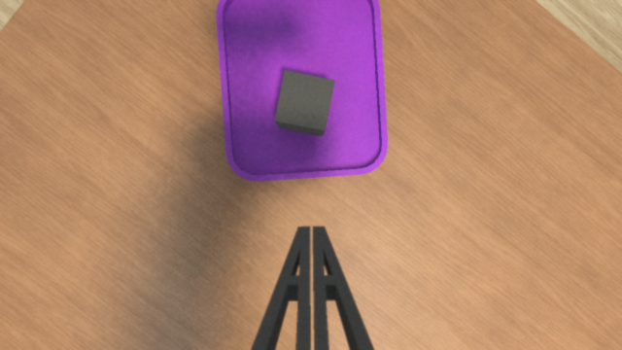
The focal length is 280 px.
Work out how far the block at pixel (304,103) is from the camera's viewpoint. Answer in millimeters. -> 245
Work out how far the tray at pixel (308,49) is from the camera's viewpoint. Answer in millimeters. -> 289
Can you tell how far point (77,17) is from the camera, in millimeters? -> 286
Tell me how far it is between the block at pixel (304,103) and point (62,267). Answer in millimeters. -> 302
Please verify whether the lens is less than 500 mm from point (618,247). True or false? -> true
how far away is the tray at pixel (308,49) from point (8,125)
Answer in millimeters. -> 318
